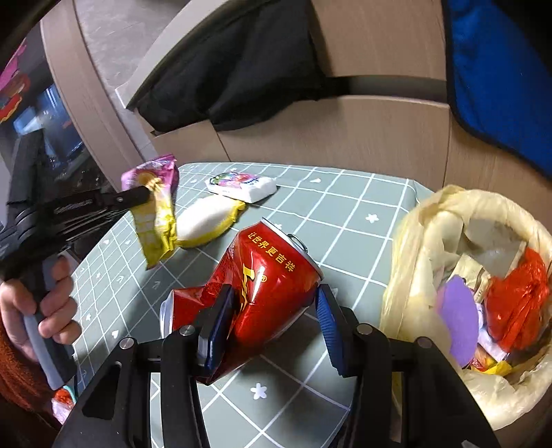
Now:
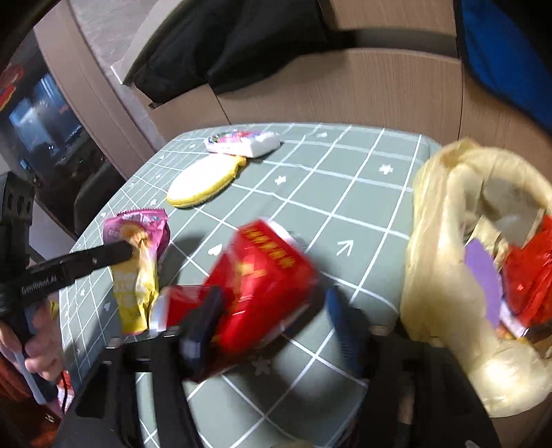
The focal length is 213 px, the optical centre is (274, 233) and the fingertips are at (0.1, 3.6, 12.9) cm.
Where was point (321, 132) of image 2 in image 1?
[315, 178]
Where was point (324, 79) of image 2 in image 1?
[319, 124]
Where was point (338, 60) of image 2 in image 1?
[332, 106]
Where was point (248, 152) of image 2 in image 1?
[247, 197]
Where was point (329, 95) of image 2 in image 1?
[323, 139]
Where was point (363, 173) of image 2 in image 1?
[351, 222]
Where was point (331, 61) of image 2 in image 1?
[326, 107]
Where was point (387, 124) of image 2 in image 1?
[377, 169]
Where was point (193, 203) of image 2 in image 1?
[196, 244]
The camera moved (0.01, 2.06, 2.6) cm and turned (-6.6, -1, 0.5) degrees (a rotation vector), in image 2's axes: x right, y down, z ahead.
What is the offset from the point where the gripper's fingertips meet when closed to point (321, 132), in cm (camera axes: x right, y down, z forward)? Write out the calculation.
Same point in image 1: (315, 178)
Lens distortion: too large to triangulate
Depth ≈ 25.8 cm
Right of the camera ≈ 6.3 cm
Down from the camera ≈ -13.6 cm
Offset = (right, down, depth) − fingertips = (6.3, -13.6, 25.8) − (0.1, 3.6, 12.9) = (6.2, -17.2, 12.9) cm
Would closing now pinch that exact spot? no
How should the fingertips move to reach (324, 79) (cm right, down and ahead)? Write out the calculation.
Same point in image 1: (319, 124)
Lens distortion: too large to triangulate
Depth ≈ 22.2 cm
Right of the camera ≈ 6.7 cm
Down from the camera ≈ -20.4 cm
Offset = (right, down, depth) − fingertips = (6.7, -20.4, 22.2) − (0.1, 3.6, 12.9) = (6.6, -24.0, 9.3) cm
Would closing now pinch that exact spot? no
